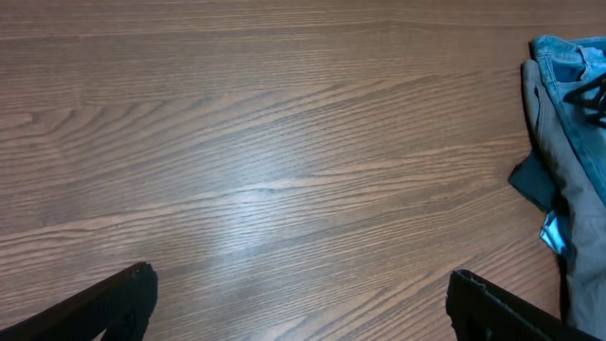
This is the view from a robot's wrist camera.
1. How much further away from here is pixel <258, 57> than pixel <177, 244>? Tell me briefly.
Roughly 7.7 centimeters.
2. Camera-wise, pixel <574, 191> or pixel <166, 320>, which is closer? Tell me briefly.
That's pixel <166, 320>.
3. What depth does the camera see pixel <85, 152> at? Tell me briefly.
About 32.9 centimeters from the camera.
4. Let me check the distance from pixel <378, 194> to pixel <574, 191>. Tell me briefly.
It's about 33.1 centimeters.
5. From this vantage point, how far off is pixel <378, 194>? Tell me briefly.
The camera is 42.0 centimeters from pixel <378, 194>.
